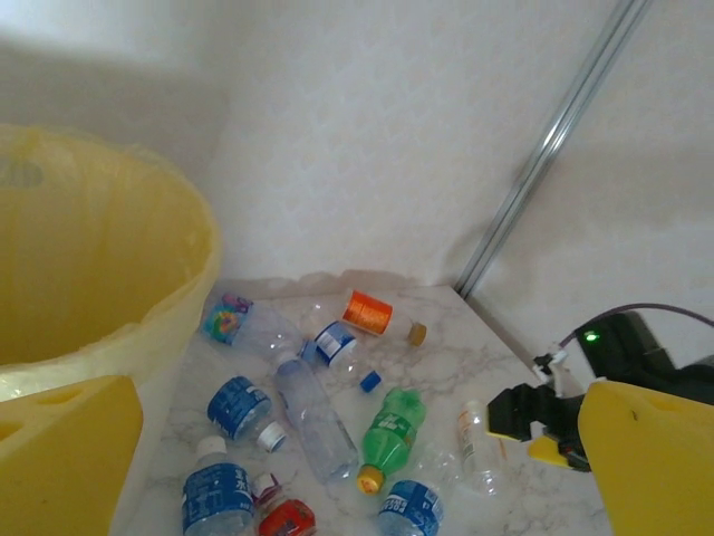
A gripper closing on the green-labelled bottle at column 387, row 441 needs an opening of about 5.7 centimeters.
